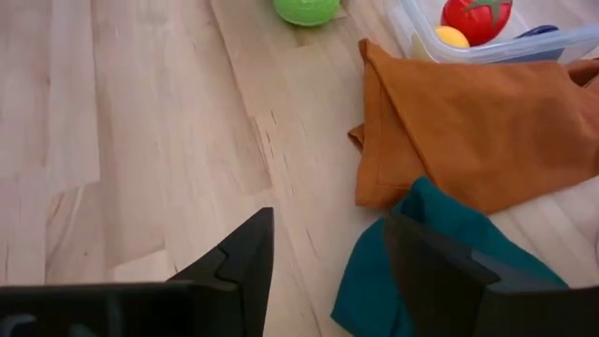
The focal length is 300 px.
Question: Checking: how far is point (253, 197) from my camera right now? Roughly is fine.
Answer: 25 centimetres

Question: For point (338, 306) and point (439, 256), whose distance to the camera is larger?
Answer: Point (338, 306)

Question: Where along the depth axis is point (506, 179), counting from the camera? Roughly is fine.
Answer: 21 centimetres

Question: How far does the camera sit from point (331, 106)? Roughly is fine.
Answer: 28 centimetres

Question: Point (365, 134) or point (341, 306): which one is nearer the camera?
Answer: Point (341, 306)

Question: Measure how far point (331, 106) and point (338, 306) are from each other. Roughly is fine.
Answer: 17 centimetres

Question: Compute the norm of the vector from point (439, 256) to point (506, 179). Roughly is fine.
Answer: 18 centimetres

